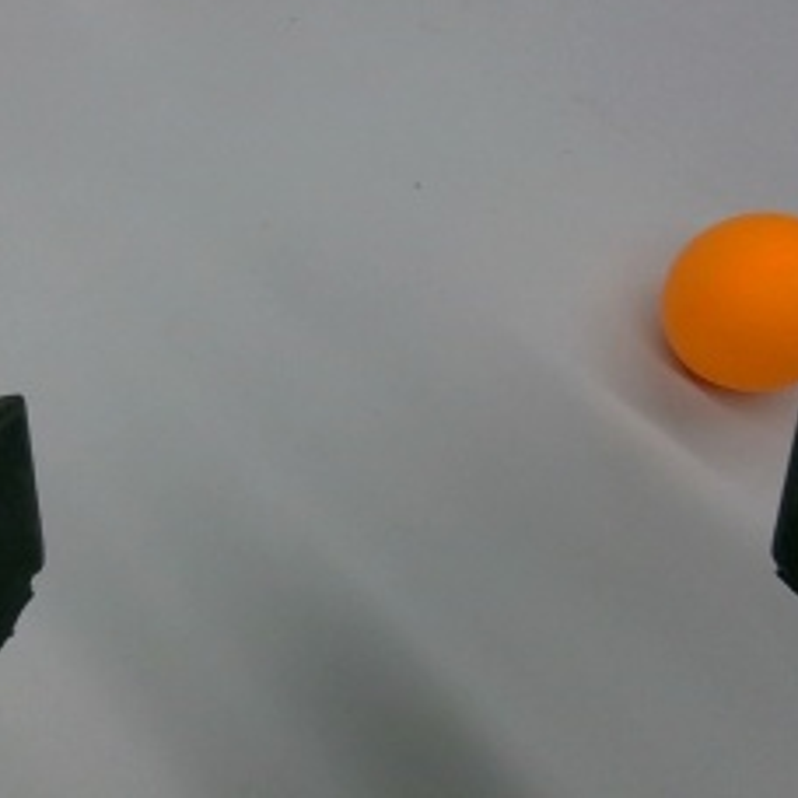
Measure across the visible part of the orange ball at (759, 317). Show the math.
Actual size ≈ 3.9 cm
Endpoints: (759, 215), (759, 393)
Size in the image = 393 − 215 = 178 px
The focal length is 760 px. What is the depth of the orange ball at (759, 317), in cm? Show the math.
Depth = focal length × actual size / size in the image = 760 × 3.9 / 178 = 16.7 cm
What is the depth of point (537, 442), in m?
0.18
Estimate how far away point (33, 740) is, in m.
0.14
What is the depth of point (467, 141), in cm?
22.1
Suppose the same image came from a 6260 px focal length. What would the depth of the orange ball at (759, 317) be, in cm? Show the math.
Depth = focal length × actual size / size in the image = 6260 × 3.9 / 178 = 137.2 cm
